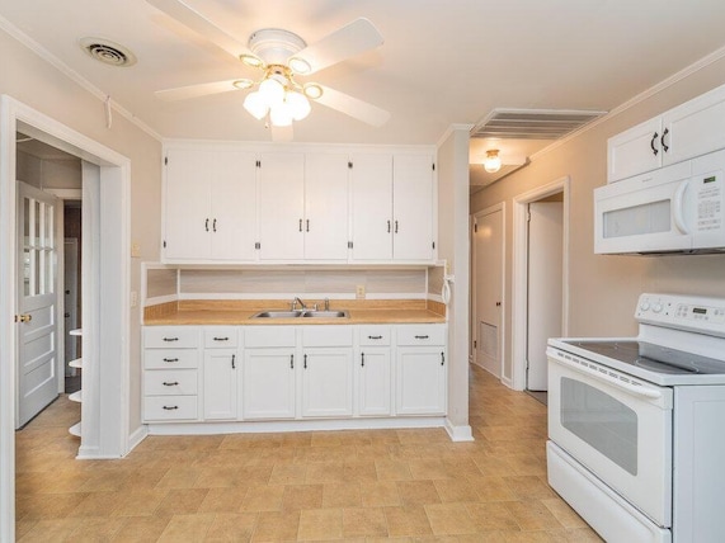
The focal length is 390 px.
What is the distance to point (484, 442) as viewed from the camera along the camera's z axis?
288cm

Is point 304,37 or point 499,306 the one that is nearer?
point 304,37

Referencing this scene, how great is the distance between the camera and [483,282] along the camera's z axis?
15.9 ft

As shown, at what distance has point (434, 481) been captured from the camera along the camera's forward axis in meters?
2.36

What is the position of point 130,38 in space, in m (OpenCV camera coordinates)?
(-1.08, -1.08, 1.80)

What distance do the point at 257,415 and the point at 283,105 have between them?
2323 mm

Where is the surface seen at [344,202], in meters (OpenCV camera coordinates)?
(-0.15, -0.59, 3.32)

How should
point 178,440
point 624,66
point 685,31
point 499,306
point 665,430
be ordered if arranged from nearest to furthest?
point 665,430
point 685,31
point 624,66
point 178,440
point 499,306

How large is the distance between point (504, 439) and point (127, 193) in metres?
3.26

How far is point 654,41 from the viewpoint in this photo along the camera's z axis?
5.95 ft

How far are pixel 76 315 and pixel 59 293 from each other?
786 mm

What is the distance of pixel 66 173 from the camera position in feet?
11.7

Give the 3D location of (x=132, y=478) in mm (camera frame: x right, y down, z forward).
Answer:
(-1417, 1280, 2392)

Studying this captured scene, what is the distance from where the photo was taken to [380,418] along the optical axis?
3.11 meters

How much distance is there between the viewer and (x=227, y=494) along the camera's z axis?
2.23m

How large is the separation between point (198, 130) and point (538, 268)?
11.3 ft

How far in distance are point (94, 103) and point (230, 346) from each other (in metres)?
1.82

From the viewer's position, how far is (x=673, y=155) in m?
1.78

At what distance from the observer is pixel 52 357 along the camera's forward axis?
3653 millimetres

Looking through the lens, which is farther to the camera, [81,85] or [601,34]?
[81,85]

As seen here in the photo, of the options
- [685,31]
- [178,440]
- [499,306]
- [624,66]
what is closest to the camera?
[685,31]

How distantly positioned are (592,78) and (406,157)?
1.49 meters
